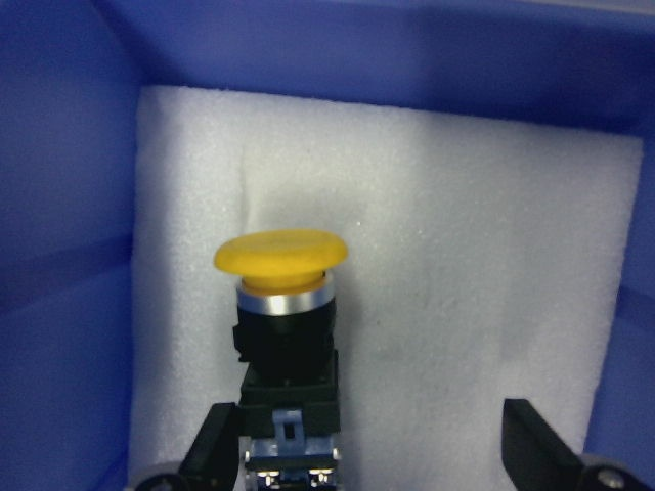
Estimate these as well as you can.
<question>Does a move to the right take the gripper toward the white foam?</question>
<answer>yes</answer>
<question>If you use the white foam as a reference, is the yellow button on the left or the right in the photo?</question>
<answer>left</answer>
